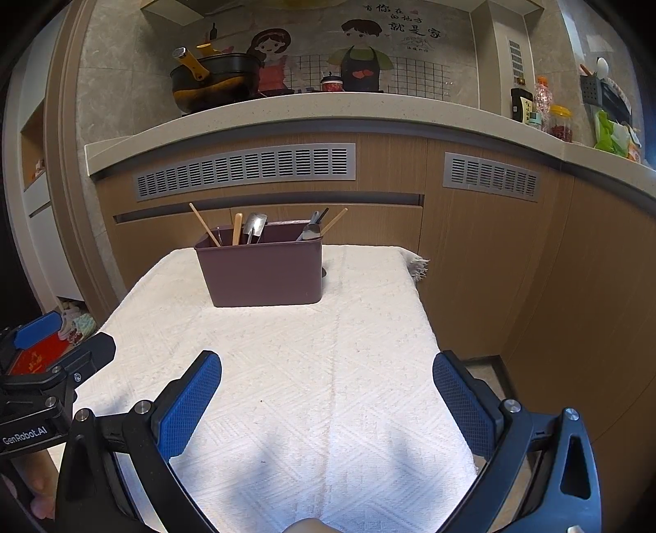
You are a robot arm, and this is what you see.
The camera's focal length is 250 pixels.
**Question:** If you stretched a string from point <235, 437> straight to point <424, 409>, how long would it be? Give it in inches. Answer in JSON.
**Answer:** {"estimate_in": 7.5}

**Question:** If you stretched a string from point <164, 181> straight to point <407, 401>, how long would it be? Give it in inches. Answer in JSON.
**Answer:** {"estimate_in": 26.9}

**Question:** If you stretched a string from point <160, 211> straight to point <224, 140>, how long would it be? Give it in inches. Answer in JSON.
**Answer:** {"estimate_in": 10.9}

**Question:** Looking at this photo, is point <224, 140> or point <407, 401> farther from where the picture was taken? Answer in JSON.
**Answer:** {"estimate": "point <224, 140>"}

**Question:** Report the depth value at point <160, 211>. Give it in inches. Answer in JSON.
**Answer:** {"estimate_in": 22.2}

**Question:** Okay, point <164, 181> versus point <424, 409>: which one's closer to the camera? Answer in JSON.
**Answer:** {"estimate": "point <424, 409>"}

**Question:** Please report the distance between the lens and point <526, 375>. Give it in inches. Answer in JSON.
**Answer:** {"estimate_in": 23.1}

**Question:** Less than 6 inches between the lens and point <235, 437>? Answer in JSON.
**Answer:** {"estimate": false}

